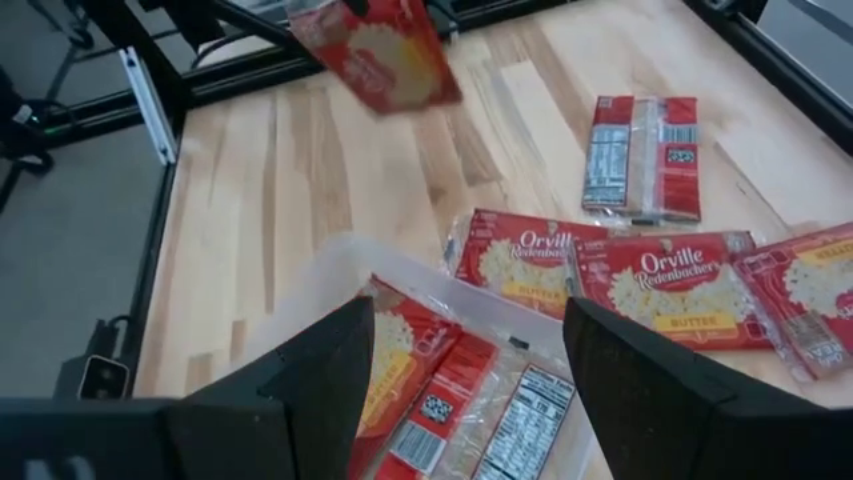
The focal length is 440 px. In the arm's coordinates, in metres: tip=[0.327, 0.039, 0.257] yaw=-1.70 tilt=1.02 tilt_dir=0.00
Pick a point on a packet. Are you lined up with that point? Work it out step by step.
Packet: pixel (795, 272)
Spot straight below the gripper: (520, 478)
Error right in the image ≈ 0.235 m
Error up in the image ≈ 0.138 m
Image right, in the arm's axes = (cos(yaw), sin(yaw)) = (cos(-1.70), sin(-1.70)) = (-0.129, -0.992)
Image up, in the arm's axes = (-sin(yaw), cos(yaw)) = (0.992, -0.129)
Move = error right · image right + error up · image up = 0.235 · (-0.129, -0.992) + 0.138 · (0.992, -0.129) = (0.107, -0.251) m
Target = tip + move = (0.327, 0.039) + (0.107, -0.251) = (0.434, -0.212) m
Length of the move = √(0.107² + (-0.251)²) = 0.273 m
Lined up (within 0.02 m)? 0.273 ≥ 0.02, so no
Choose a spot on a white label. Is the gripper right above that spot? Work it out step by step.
White label: pixel (531, 420)
Spot straight below the gripper: (520, 478)
Error right in the image ≈ 0.012 m
Error up in the image ≈ 0.038 m
Image right, in the arm's axes = (cos(yaw), sin(yaw)) = (cos(-1.70), sin(-1.70)) = (-0.129, -0.992)
Image up, in the arm's axes = (-sin(yaw), cos(yaw)) = (0.992, -0.129)
Move = error right · image right + error up · image up = 0.012 · (-0.129, -0.992) + 0.038 · (0.992, -0.129) = (0.036, -0.017) m
Target = tip + move = (0.327, 0.039) + (0.036, -0.017) = (0.363, 0.022) m
Length of the move = √(0.036² + (-0.017)²) = 0.040 m
Lined up (within 0.02 m)? 0.040 ≥ 0.02, so no
